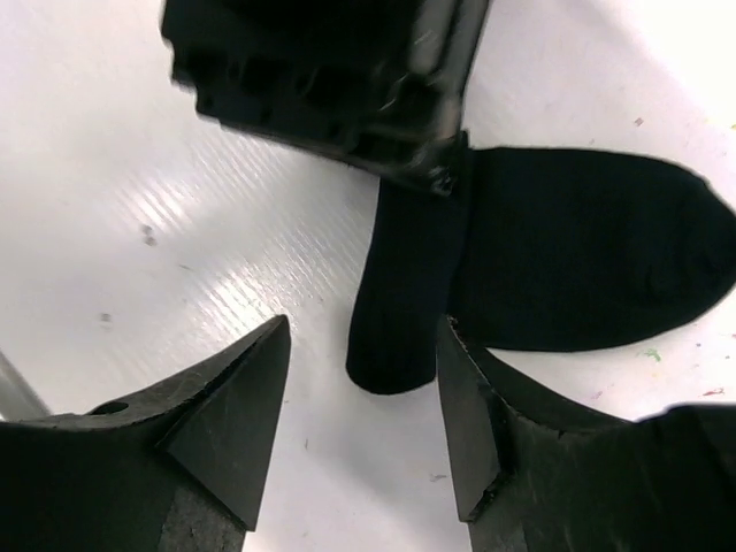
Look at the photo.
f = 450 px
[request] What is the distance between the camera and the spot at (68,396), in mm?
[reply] Estimated at 196mm.
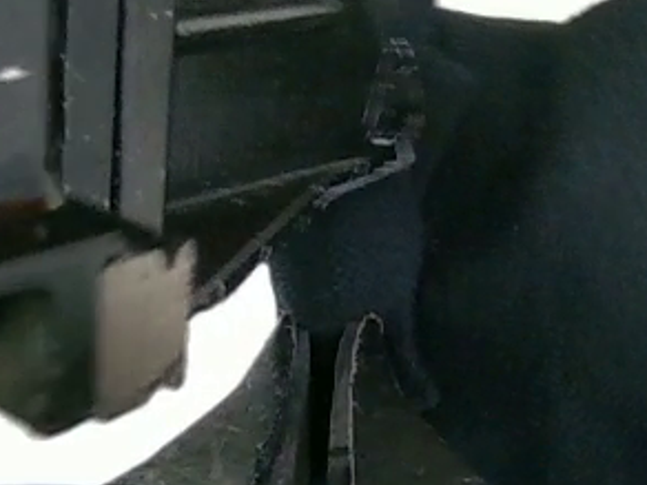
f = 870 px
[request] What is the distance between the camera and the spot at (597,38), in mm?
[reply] Estimated at 137mm.
